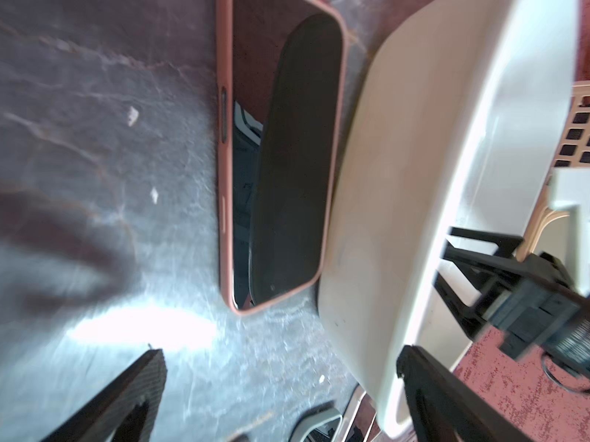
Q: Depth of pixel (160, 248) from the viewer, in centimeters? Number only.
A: 10.7
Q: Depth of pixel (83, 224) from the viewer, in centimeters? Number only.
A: 8.6
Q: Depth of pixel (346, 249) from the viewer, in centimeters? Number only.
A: 15.9
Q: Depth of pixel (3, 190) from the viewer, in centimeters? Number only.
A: 7.1
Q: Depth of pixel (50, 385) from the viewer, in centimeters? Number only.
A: 9.3
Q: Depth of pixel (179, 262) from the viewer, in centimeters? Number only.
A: 11.5
